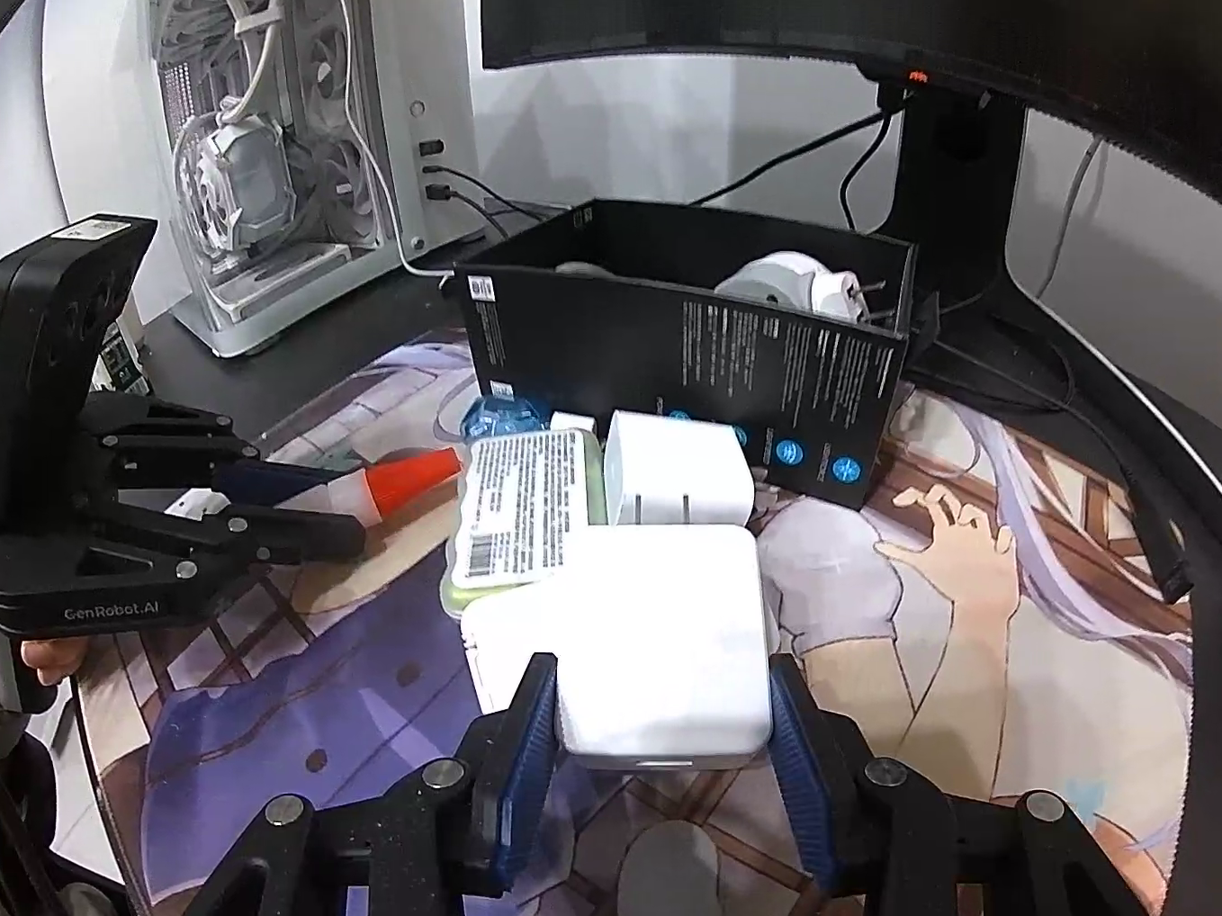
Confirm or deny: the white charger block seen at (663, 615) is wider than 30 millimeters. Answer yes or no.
Yes.
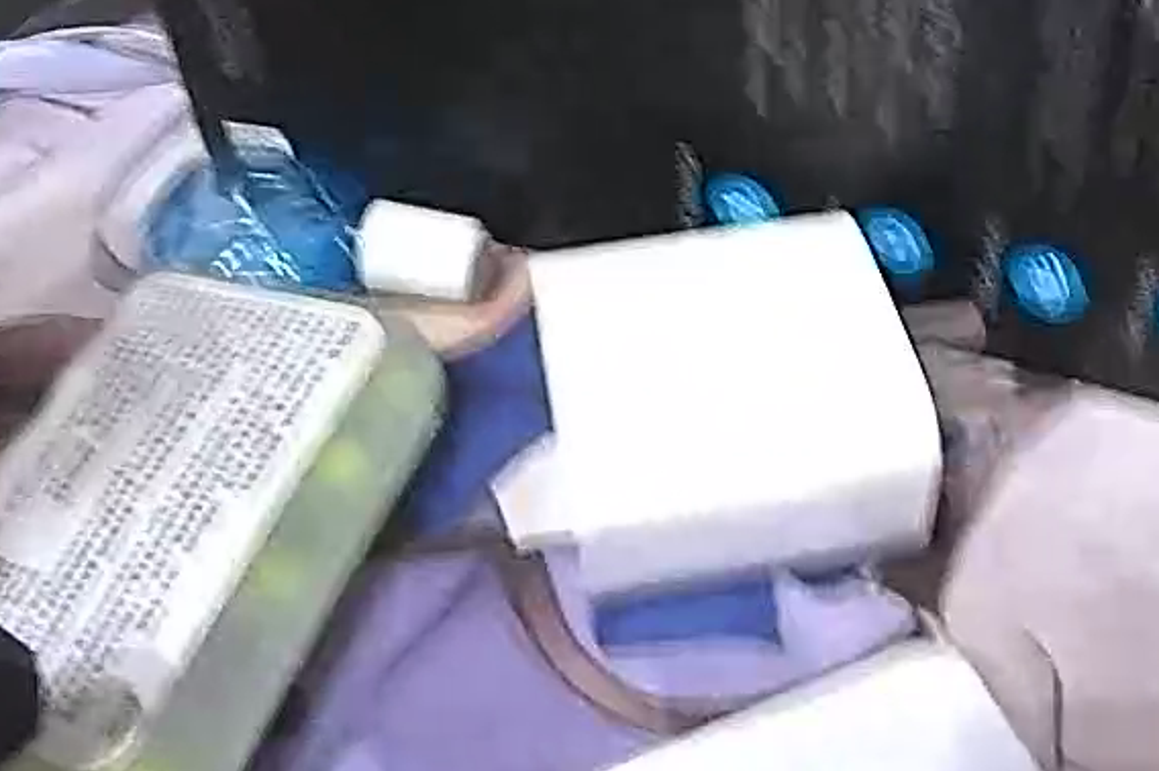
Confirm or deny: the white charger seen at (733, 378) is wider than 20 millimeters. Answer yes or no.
Yes.
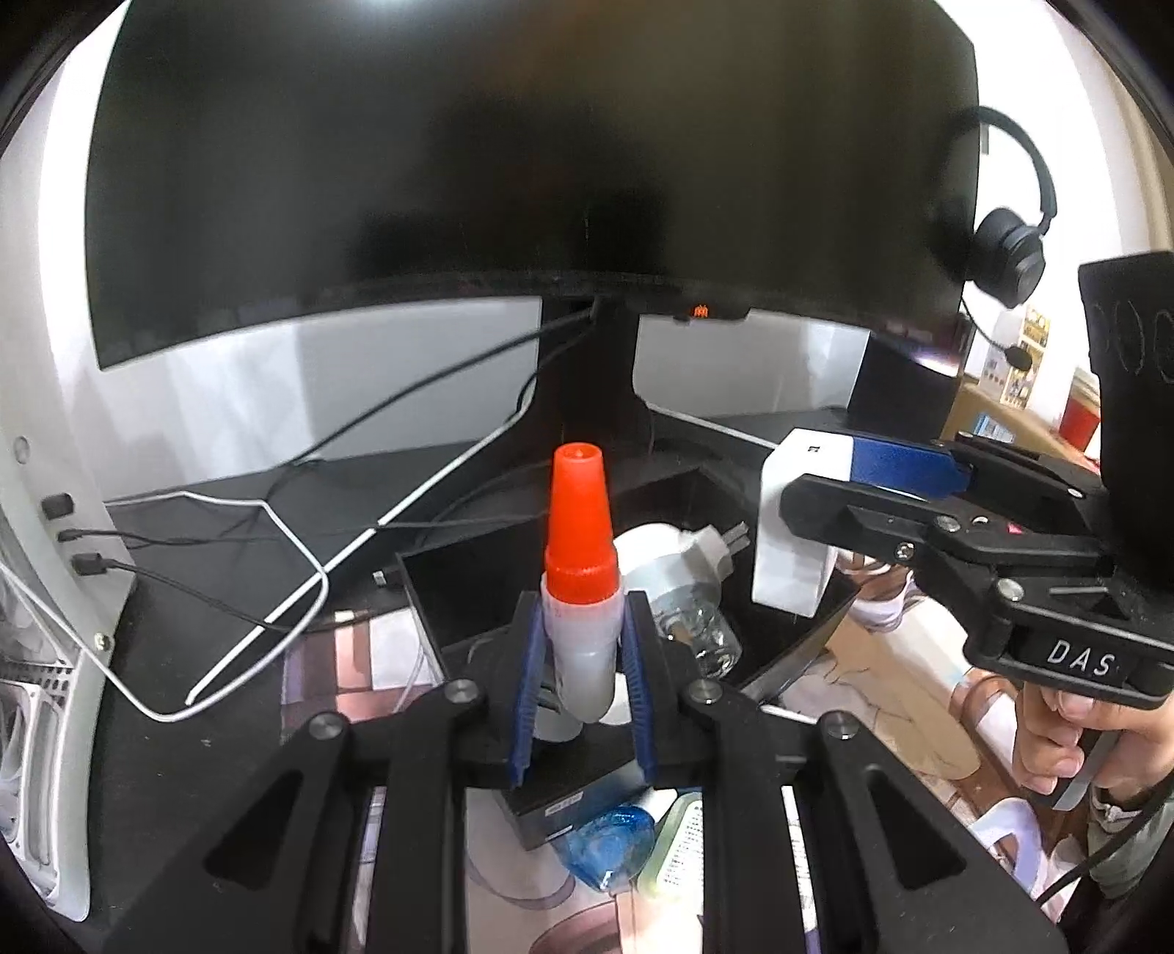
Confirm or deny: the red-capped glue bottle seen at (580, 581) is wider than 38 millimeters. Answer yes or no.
No.
